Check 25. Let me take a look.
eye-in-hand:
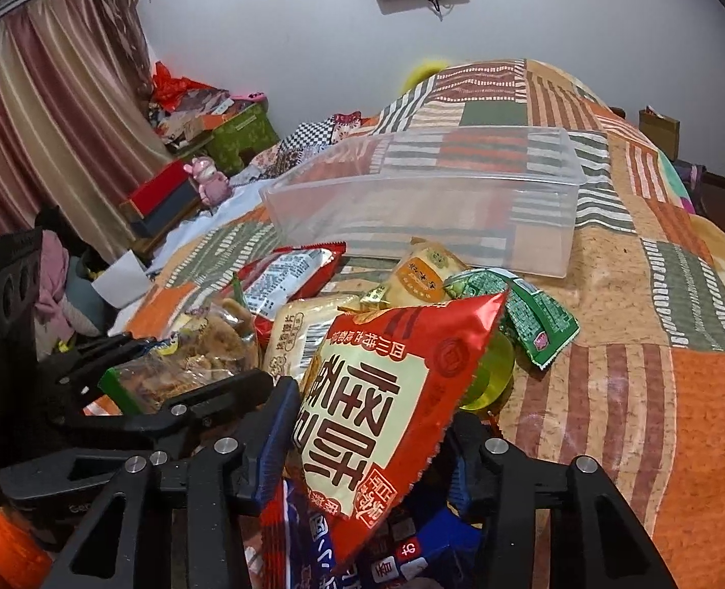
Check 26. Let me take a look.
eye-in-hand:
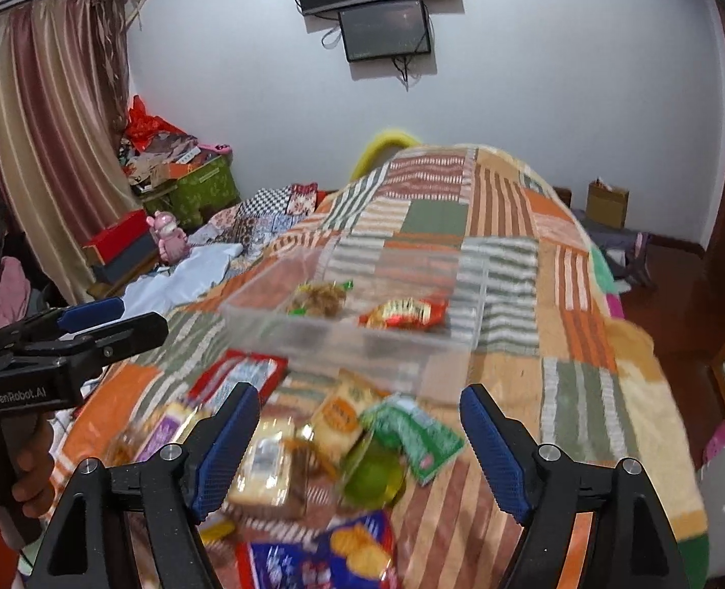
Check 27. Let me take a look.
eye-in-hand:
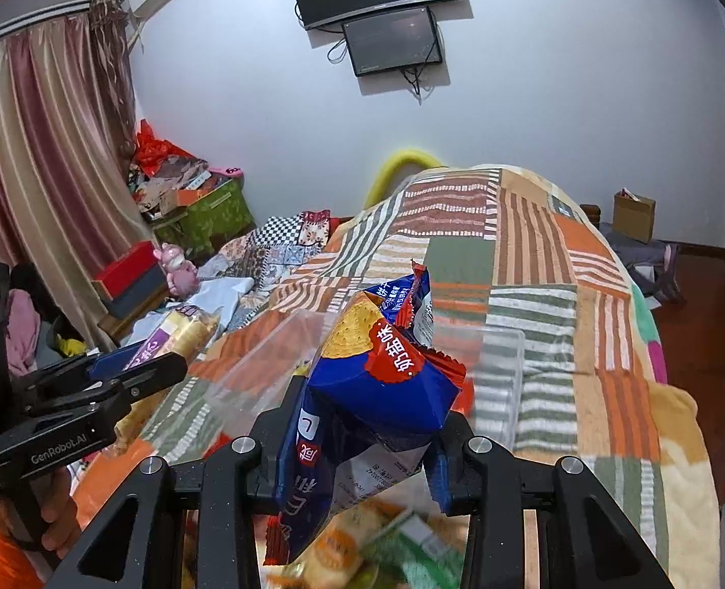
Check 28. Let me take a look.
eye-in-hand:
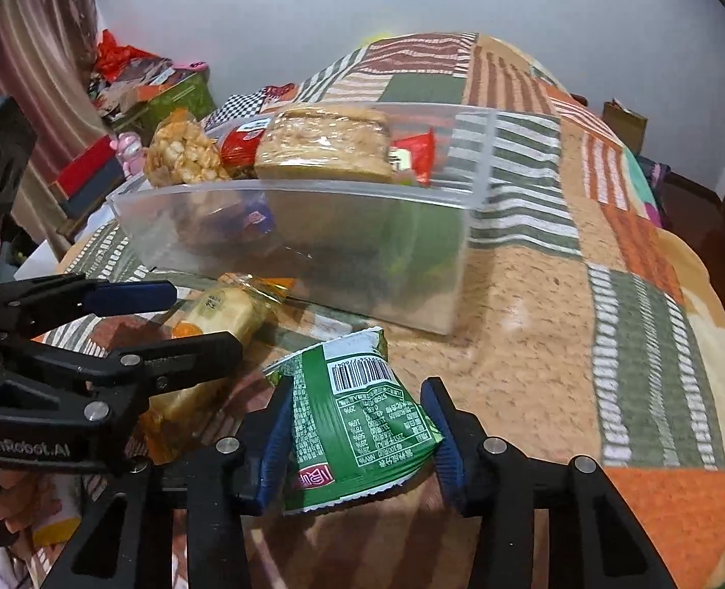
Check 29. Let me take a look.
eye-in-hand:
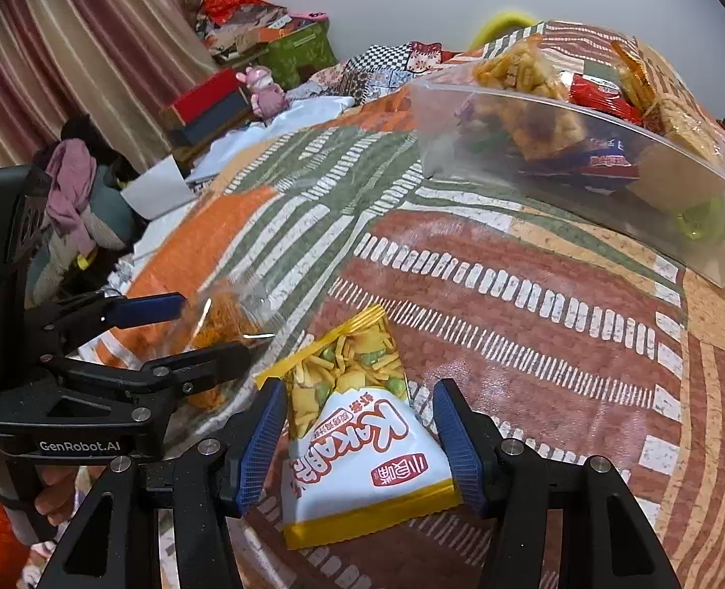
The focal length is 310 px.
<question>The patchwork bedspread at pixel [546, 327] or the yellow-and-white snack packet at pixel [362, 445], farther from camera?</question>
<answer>The patchwork bedspread.</answer>
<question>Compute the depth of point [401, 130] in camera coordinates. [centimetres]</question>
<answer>About 28.0 cm.</answer>
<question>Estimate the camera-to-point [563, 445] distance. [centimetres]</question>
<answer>About 9.2 cm.</answer>
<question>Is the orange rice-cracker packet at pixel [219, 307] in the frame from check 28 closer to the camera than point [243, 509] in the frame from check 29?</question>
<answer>No.</answer>
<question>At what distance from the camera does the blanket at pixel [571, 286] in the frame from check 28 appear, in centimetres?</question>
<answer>About 14.9 cm.</answer>
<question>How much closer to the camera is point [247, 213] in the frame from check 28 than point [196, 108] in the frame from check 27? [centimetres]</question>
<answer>135.0 cm.</answer>
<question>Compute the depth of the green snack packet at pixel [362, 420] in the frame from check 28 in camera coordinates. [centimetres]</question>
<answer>About 9.4 cm.</answer>
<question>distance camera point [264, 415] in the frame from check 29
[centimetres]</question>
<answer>About 8.9 cm.</answer>
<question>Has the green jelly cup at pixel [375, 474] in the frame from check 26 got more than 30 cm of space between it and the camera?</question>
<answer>No.</answer>
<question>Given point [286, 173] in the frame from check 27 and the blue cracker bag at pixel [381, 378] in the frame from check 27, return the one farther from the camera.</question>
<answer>Point [286, 173] in the frame from check 27.</answer>
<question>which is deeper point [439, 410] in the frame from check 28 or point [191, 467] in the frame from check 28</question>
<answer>Point [439, 410] in the frame from check 28.</answer>
